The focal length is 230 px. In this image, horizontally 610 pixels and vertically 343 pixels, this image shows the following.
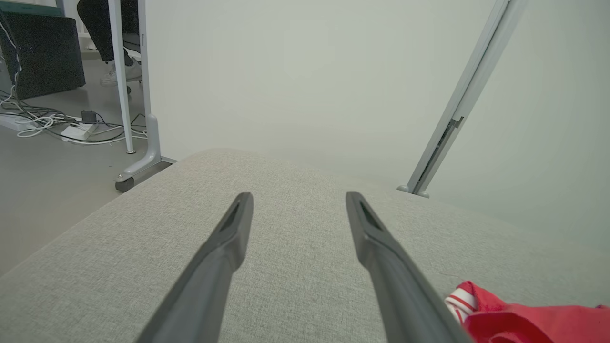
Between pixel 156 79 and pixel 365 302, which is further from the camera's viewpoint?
pixel 156 79

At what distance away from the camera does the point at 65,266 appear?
0.204 metres

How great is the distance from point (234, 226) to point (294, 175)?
0.357 m

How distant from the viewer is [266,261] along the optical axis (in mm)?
246

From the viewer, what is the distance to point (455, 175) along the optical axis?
30.28 inches

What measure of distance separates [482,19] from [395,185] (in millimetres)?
528

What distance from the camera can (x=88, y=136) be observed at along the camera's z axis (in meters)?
1.226

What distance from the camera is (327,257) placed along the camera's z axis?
26.6 cm

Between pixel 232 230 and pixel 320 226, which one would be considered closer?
pixel 232 230

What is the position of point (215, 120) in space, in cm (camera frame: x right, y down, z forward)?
(-32.4, -16.9, 85.6)

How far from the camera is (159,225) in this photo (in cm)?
26.9

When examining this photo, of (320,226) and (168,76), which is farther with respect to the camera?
(168,76)

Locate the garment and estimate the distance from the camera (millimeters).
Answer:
(524, 324), 167 millimeters

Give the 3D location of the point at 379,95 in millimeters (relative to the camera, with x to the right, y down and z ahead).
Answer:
(226, -214, 706)

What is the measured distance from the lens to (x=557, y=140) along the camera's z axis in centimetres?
65.7

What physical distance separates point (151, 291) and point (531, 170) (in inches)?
39.06

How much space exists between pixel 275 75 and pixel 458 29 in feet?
1.704

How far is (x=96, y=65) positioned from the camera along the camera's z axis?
2.321 meters
